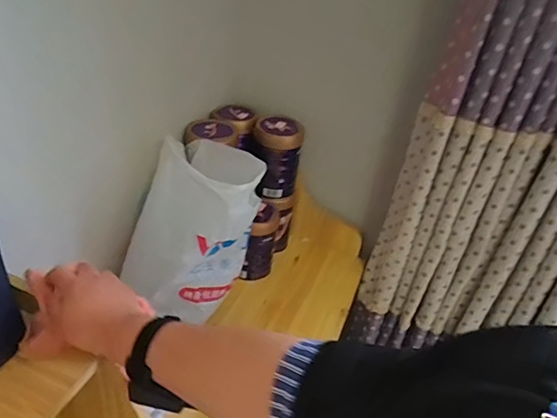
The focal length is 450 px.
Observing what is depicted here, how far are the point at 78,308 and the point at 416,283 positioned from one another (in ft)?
3.121

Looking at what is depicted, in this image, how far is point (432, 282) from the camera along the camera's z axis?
4.031 feet

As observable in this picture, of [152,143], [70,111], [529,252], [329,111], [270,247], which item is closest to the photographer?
[70,111]

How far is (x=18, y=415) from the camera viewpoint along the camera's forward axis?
507mm

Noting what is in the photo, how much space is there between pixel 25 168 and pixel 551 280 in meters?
1.182

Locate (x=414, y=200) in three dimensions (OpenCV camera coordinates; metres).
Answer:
(0.335, -0.021, 1.134)

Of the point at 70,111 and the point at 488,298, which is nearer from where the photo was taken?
the point at 70,111

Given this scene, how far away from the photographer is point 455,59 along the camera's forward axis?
40.95 inches

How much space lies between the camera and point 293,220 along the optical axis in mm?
1393

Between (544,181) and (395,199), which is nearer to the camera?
(544,181)

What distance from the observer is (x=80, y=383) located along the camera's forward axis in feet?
1.831

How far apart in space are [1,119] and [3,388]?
518mm

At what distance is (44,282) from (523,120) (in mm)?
952

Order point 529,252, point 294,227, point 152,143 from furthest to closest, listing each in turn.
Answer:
point 294,227
point 529,252
point 152,143

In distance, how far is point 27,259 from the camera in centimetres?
95.3

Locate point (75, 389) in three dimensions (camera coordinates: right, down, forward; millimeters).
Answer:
(-253, 225, 551)

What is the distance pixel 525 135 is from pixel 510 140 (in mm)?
29

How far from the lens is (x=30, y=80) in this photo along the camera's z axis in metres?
0.810

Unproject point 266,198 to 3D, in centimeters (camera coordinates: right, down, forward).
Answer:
(-3.4, -2.9, 128.4)

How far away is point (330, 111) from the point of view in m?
1.550

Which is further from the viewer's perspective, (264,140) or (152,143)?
(264,140)

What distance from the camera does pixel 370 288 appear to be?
53.54 inches

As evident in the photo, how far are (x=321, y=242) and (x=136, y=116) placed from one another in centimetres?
72.3
